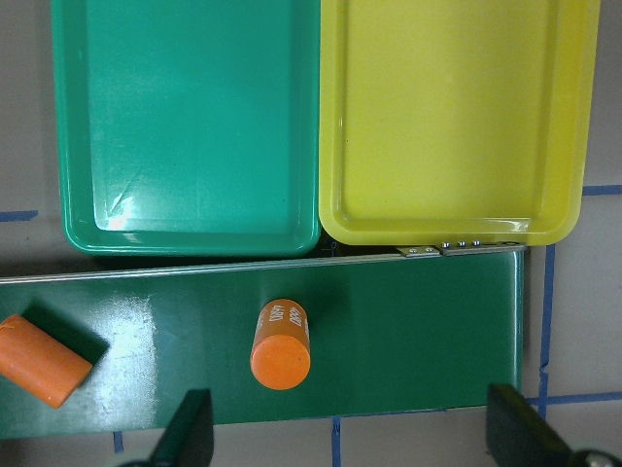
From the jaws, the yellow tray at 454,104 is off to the right as seen in the photo.
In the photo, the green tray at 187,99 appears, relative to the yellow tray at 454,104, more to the left.
